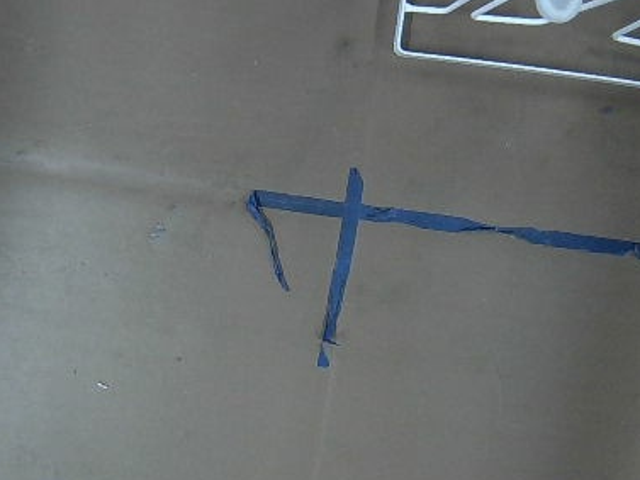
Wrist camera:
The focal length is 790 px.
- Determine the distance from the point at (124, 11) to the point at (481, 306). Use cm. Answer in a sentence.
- The straight-line distance between the point at (124, 11) and the point at (481, 306) is 28.4 cm.
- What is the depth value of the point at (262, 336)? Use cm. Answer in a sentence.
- The camera's distance to the point at (262, 336) comes out to 50.1 cm.
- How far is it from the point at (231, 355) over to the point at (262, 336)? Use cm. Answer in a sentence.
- The distance of the point at (231, 355) from the point at (262, 336) is about 2.3 cm.
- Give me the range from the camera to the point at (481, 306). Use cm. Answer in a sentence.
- From the lens, the point at (481, 306) is about 50.7 cm away.
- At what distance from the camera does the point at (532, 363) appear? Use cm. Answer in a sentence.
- In camera coordinates, the point at (532, 363) has a depth of 51.5 cm.
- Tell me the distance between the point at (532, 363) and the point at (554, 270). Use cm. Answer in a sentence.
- The 3D distance between the point at (532, 363) and the point at (554, 270) comes to 6.2 cm.
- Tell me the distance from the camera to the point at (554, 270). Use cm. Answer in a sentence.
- Along the camera's viewing axis, the point at (554, 270) is 50.7 cm out.
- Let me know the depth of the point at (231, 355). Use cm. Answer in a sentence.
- The distance between the lens and the point at (231, 355) is 50.1 cm.
